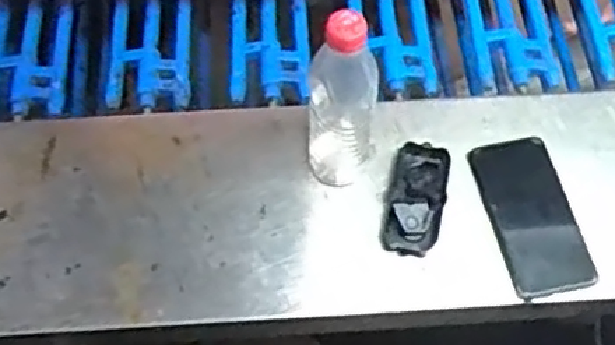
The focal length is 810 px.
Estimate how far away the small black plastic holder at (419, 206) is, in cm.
79.1
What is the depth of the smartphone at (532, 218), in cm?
80.1
